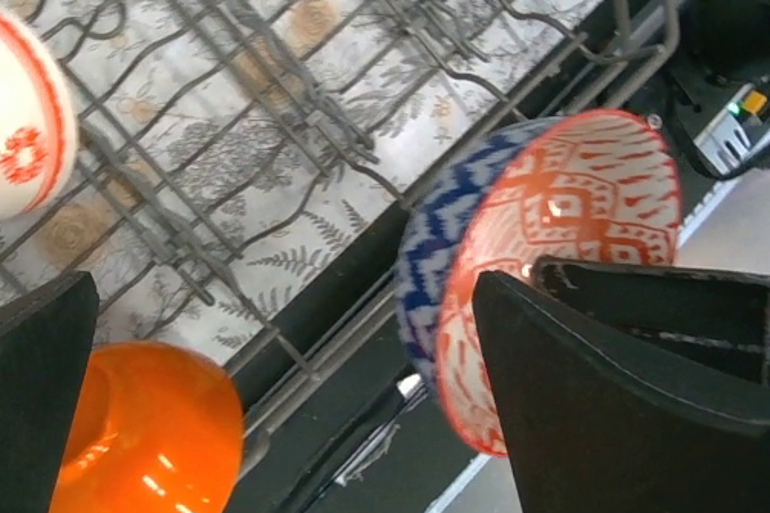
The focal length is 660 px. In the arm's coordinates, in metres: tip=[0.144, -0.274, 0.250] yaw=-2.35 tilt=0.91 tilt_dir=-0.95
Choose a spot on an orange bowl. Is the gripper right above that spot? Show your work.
Orange bowl: pixel (153, 447)
Going straight down, the gripper lands at: (204, 232)
Offset right in the image ≈ -0.029 m
Offset up in the image ≈ -0.085 m
Image right, in the arm's axes = (cos(yaw), sin(yaw)) = (cos(-2.35), sin(-2.35)) = (-0.703, -0.711)
Image up, in the arm's axes = (-sin(yaw), cos(yaw)) = (0.711, -0.703)
Move = offset right · image right + offset up · image up = -0.029 · (-0.703, -0.711) + (-0.085) · (0.711, -0.703) = (-0.040, 0.080) m
Target = tip + move = (0.144, -0.274) + (-0.040, 0.080) = (0.104, -0.194) m
Length of the move = √((-0.040)² + 0.080²) = 0.089 m
Lined up (within 0.02 m)? 0.089 ≥ 0.02, so no
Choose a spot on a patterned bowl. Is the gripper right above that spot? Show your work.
Patterned bowl: pixel (580, 202)
Going straight down, the gripper lands at: (204, 232)
Offset right in the image ≈ 0.127 m
Offset up in the image ≈ 0.018 m
Image right, in the arm's axes = (cos(yaw), sin(yaw)) = (cos(-2.35), sin(-2.35)) = (-0.703, -0.711)
Image up, in the arm's axes = (-sin(yaw), cos(yaw)) = (0.711, -0.703)
Move = offset right · image right + offset up · image up = 0.127 · (-0.703, -0.711) + 0.018 · (0.711, -0.703) = (-0.076, -0.103) m
Target = tip + move = (0.144, -0.274) + (-0.076, -0.103) = (0.068, -0.377) m
Length of the move = √((-0.076)² + (-0.103)²) = 0.128 m
Lined up (within 0.02 m)? 0.128 ≥ 0.02, so no
